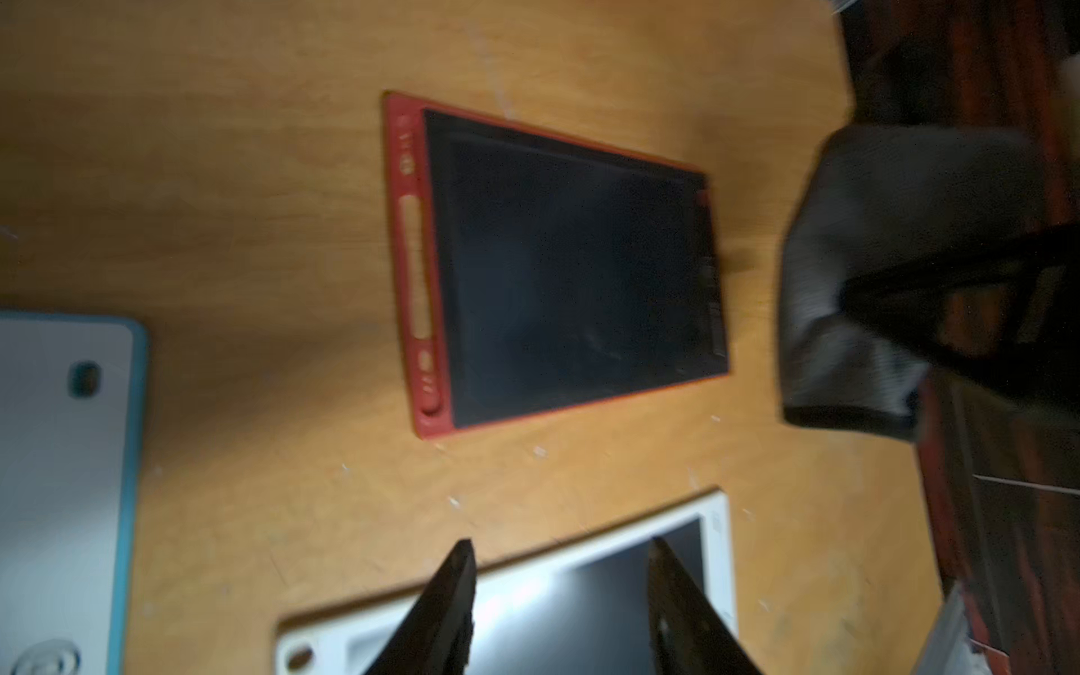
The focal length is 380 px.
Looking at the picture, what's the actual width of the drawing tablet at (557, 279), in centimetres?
14.3
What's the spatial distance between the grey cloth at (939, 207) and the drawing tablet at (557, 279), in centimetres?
17.5
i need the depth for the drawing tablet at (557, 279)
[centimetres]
20.6
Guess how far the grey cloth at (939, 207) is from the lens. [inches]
6.6
